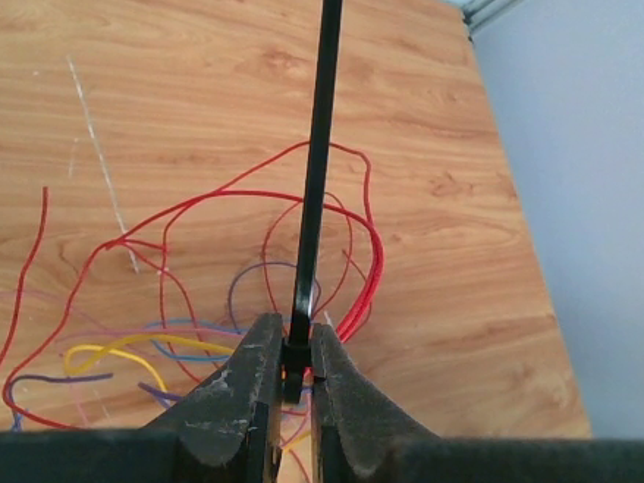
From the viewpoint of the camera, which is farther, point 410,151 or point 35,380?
point 410,151

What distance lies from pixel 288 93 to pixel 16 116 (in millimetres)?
252

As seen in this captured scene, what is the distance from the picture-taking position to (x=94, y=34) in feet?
1.422

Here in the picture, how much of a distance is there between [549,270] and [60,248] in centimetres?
66.3

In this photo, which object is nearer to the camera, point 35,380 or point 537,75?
point 35,380

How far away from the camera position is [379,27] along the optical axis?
27.00 inches

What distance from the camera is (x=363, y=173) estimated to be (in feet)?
1.913

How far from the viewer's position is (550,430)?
2.147 ft

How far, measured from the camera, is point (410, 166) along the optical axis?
2.092ft

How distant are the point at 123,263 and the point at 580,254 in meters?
0.621

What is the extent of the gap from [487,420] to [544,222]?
13.39 inches

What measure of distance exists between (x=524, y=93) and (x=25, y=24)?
665 millimetres

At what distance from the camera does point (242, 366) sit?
0.348 ft

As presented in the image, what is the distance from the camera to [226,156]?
0.479 metres

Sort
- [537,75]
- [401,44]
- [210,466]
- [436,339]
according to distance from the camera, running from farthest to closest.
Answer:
[537,75] > [401,44] > [436,339] > [210,466]

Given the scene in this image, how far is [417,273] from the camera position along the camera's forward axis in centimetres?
58.9

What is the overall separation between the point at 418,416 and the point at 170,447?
52.5 centimetres

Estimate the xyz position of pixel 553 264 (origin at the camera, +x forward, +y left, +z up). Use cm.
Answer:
(80.8, -32.2, -3.3)

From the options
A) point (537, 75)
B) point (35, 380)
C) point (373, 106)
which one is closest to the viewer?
point (35, 380)

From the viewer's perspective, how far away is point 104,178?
402 mm

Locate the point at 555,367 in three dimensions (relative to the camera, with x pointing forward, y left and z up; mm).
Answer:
(700, -283, -153)

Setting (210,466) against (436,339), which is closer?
(210,466)

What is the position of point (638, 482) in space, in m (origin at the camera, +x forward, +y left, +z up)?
(0.033, -0.018, -0.014)
